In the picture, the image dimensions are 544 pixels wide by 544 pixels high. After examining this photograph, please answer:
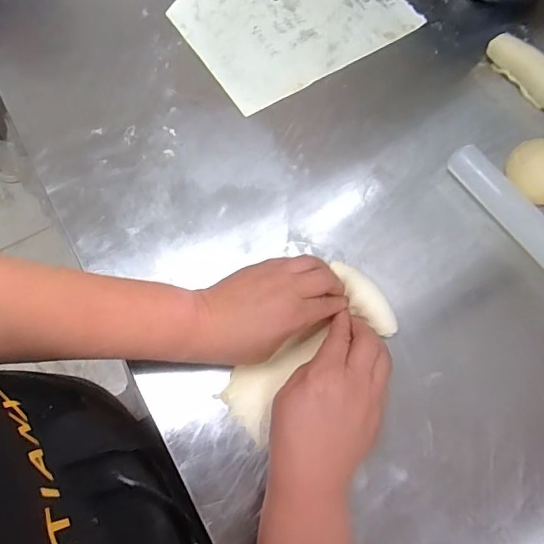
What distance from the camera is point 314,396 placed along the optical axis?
0.361 m

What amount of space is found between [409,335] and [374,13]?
1.238 ft

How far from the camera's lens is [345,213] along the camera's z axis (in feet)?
1.543

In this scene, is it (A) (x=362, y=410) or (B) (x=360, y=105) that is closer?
(A) (x=362, y=410)

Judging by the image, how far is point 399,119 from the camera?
0.520 m

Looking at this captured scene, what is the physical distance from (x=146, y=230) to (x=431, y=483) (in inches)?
12.71

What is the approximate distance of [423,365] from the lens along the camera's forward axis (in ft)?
1.442

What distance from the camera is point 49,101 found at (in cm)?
50.2

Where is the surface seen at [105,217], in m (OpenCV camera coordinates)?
(-0.159, -0.052, 0.448)

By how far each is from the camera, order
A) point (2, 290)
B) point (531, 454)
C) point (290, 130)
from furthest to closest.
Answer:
1. point (290, 130)
2. point (531, 454)
3. point (2, 290)

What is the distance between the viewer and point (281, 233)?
459mm

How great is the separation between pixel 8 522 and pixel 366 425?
250 millimetres

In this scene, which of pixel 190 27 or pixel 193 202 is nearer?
pixel 193 202

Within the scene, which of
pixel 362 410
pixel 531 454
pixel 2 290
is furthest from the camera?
pixel 531 454

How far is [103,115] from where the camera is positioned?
1.607ft

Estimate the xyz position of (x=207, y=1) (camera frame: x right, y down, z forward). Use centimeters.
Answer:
(-7.6, -31.7, 54.6)

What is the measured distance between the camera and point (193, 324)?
363 mm

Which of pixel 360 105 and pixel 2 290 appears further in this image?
pixel 360 105

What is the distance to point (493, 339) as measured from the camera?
456 mm

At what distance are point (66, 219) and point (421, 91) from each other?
0.402 m

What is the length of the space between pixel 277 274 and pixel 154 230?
138mm

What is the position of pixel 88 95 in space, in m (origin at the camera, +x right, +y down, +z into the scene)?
(-0.200, -0.193, 0.506)

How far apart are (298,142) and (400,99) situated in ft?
0.427
